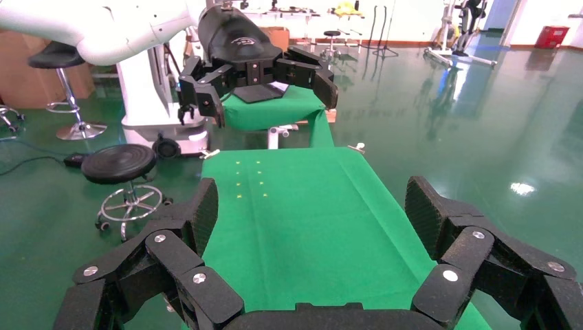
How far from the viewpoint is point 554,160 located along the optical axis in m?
2.228

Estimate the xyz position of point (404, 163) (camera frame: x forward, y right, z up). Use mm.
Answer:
(2176, 807, 32)

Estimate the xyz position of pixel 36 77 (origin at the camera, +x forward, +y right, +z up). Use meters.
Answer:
(2.485, -2.148, 0.762)

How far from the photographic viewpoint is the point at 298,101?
1.473m

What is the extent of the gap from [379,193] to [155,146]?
1.492 meters

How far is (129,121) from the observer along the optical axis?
1.785m

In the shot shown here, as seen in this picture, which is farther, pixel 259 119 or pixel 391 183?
pixel 391 183

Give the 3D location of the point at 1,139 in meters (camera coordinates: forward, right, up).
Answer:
(2.184, -2.143, 0.214)

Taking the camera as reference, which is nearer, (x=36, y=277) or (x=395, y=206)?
(x=395, y=206)

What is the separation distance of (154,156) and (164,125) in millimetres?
602

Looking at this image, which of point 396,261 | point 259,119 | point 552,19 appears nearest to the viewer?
point 396,261

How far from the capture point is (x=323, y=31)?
446.6 cm

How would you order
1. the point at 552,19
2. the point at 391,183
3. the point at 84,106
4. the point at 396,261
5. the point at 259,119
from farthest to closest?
the point at 552,19, the point at 84,106, the point at 391,183, the point at 259,119, the point at 396,261

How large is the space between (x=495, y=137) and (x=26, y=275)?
10.387ft

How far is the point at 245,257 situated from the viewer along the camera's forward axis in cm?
66.3

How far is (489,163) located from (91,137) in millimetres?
2965

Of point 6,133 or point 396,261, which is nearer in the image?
point 396,261

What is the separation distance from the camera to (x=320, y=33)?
447.6 cm

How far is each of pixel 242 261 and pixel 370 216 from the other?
1.158ft

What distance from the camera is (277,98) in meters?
1.486

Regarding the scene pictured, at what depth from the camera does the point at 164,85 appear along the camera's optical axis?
1799mm

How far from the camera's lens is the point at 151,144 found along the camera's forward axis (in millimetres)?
1875

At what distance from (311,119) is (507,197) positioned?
137.3 centimetres
